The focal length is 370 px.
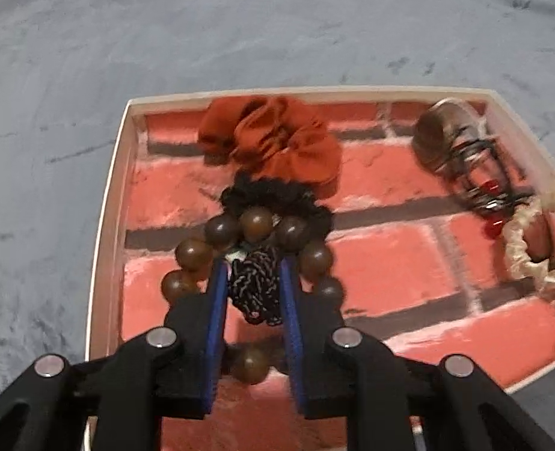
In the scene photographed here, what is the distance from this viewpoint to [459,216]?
0.807ft

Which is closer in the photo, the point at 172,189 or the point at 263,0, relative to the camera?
the point at 172,189

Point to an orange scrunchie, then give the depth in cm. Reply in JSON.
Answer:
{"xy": [275, 136], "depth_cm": 23.8}

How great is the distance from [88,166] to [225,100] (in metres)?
0.120

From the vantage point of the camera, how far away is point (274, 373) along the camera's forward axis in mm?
177

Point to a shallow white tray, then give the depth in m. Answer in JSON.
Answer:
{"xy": [112, 196], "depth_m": 0.202}

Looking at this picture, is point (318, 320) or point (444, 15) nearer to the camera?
point (318, 320)

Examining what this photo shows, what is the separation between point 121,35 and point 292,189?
0.335 metres

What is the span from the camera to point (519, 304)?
204mm

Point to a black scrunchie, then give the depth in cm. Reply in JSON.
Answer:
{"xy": [268, 190], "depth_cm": 21.4}

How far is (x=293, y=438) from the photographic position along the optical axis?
0.157 m

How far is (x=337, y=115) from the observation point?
29.2 centimetres

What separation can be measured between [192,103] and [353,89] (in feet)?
0.421

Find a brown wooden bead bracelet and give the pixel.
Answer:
[257, 224]

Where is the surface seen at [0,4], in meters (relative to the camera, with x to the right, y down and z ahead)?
(-0.553, -0.420, 0.484)

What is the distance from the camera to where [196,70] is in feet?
1.117

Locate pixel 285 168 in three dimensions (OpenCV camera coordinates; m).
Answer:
(0.005, -0.036, 0.231)

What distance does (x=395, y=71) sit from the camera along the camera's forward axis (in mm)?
358

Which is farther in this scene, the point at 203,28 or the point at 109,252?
the point at 203,28

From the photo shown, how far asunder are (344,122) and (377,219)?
0.100 meters

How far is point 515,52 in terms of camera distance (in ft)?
1.430
